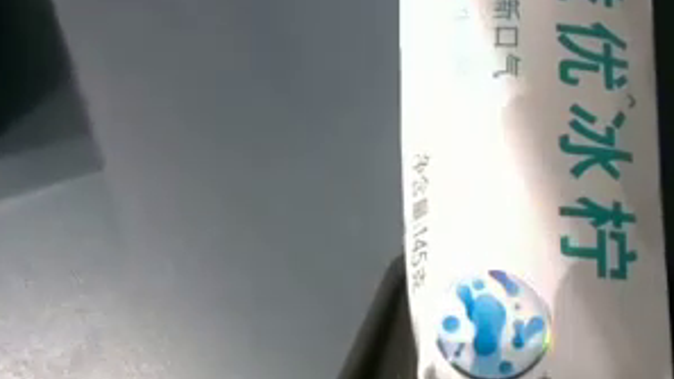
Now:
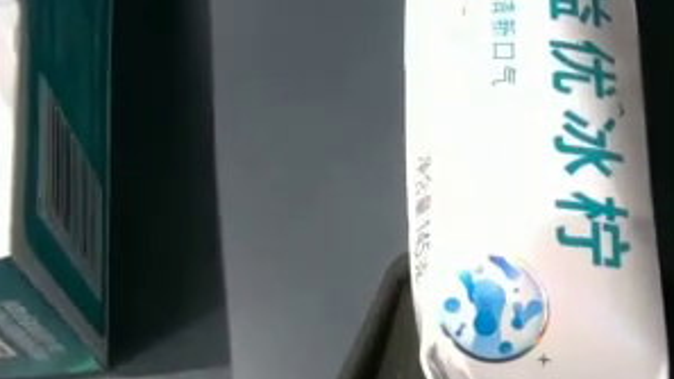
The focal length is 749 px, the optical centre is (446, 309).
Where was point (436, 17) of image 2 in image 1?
moved
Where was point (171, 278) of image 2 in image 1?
[16, 60]
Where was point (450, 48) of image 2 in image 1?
moved
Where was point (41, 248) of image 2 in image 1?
out of view
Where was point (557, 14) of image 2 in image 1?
moved
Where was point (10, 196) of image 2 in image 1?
out of view
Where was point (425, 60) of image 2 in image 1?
moved
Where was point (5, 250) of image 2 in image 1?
out of view
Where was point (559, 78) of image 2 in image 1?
moved
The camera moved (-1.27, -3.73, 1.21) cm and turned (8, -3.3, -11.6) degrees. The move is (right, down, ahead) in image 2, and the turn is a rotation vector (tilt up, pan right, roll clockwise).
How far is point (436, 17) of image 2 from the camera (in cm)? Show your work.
In image 1: it moved, so can't triangulate
Depth by eye ~ 10.5 cm
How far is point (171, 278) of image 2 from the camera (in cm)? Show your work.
In image 1: (16, 60)
Lens distortion: small
With the camera's turn undone = (16, 60) rotated by (-8, 3.3, 11.6) degrees = (132, 106)
Disparity in y = 106 - 278 = -172 px
Pixels from centre = 106 - 309 = -203 px
Depth = (focal length * move down - pixels from centre * move ahead) / disparity = (749 * (-3.73) - (-203) * 1.21) / (-172) = (-2793.77 - (-245.63)) / (-172) = -2548.14 / (-172) = 14.8 cm
